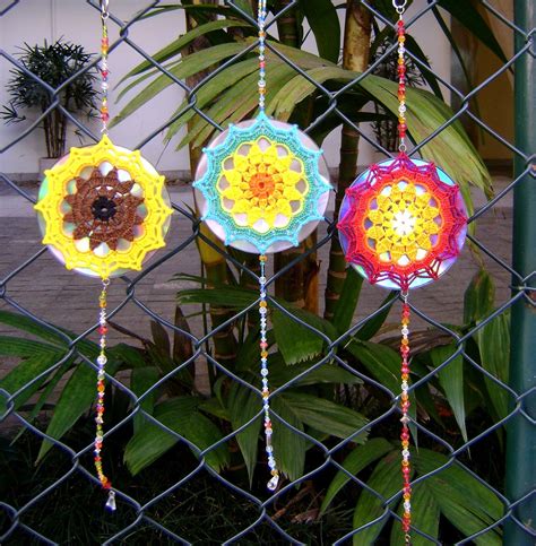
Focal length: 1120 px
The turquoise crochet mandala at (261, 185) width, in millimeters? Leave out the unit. 118
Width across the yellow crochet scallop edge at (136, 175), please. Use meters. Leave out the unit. 0.118
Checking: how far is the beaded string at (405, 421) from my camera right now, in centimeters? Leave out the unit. 109.8
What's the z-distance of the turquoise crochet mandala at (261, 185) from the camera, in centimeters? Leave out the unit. 99.8
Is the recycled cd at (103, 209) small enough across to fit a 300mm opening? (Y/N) Y
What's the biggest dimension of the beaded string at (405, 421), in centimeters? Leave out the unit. 24.5
